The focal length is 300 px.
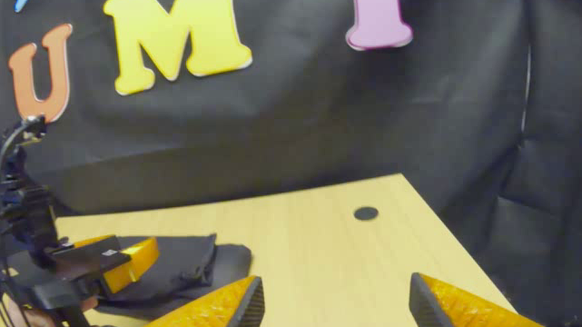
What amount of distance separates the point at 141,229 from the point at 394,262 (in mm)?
628

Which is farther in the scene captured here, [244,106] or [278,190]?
[278,190]

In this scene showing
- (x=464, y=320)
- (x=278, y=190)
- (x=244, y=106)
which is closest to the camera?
(x=464, y=320)

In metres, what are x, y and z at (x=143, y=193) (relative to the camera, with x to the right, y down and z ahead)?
(-0.417, 0.091, 0.740)

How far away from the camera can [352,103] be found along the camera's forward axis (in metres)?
0.67

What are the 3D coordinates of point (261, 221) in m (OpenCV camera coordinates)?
(-0.073, 0.153, 0.673)

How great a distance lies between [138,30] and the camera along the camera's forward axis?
1.819 ft

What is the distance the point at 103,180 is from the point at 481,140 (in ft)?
3.51

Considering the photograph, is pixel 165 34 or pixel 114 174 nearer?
pixel 165 34

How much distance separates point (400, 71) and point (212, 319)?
68.7 cm

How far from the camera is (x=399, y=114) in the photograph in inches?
27.10

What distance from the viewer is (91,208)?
2.389 feet

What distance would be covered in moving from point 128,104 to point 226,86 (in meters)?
0.26

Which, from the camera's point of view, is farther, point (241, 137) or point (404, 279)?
point (241, 137)

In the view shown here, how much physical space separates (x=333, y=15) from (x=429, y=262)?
60.3cm

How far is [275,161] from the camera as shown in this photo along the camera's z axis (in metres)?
0.73

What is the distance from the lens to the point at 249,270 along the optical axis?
1.729 feet

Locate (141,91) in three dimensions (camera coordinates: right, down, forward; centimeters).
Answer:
(-36.9, -19.3, 62.4)

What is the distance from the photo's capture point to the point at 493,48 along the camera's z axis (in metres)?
0.57

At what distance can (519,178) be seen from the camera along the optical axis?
0.72m

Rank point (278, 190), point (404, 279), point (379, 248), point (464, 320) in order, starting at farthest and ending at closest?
point (278, 190) → point (379, 248) → point (404, 279) → point (464, 320)

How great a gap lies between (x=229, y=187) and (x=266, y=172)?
0.369 feet

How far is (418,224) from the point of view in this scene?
0.56 m
